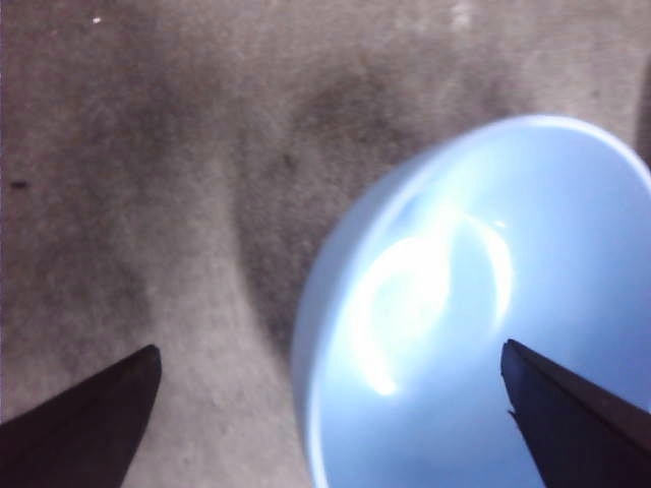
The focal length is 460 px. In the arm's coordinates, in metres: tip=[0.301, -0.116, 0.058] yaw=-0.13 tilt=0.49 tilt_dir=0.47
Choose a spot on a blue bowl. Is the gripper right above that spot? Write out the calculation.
Blue bowl: at (512, 231)
Spot straight below the gripper: (290, 322)
Gap right in the picture ≈ 0.083 m
Gap up in the picture ≈ 0.029 m
Picture right, in the arm's axes = (cos(yaw), sin(yaw)) = (cos(-0.13), sin(-0.13)) = (0.992, -0.130)
Picture up, in the arm's axes = (-sin(yaw), cos(yaw)) = (0.130, 0.992)
Move = gap right × picture right + gap up × picture up = 0.083 × (0.992, -0.130) + 0.029 × (0.130, 0.992) = (0.086, 0.018) m
Goal = tip + move = (0.301, -0.116) + (0.086, 0.018) = (0.387, -0.098) m
Length of the move = √(0.086² + 0.018²) = 0.088 m
Lined up (within 0.02 m)? 0.088 ≥ 0.02, so no
